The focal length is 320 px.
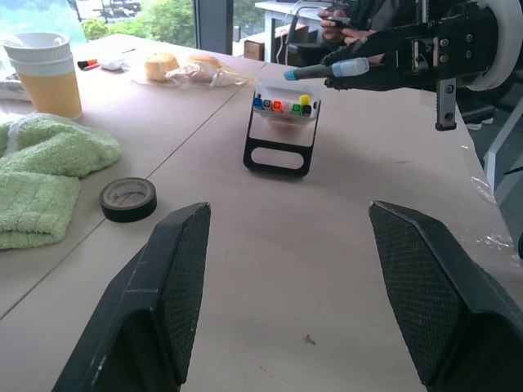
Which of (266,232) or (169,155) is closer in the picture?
(266,232)

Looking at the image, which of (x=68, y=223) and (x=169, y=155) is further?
(x=169, y=155)

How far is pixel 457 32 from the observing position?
222 millimetres

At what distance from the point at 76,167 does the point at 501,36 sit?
36.5cm

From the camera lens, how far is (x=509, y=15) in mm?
211

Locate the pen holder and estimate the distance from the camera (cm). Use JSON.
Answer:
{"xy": [281, 123], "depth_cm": 36.0}

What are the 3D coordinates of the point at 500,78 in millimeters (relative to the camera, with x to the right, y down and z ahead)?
(173, -85, 229)

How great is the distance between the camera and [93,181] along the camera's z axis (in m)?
0.328

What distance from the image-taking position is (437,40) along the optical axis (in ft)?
0.742

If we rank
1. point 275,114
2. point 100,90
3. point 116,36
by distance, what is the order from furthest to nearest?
point 116,36 > point 100,90 > point 275,114

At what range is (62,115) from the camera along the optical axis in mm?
408

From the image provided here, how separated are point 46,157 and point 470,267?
33.4cm

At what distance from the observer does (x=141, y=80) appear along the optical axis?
1.792 feet

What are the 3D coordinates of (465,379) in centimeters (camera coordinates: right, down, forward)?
(3.9, 3.5, 6.0)

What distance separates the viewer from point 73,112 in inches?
16.31

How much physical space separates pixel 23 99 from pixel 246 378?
0.474 meters

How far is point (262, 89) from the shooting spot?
370mm

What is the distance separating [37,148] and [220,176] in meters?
0.176
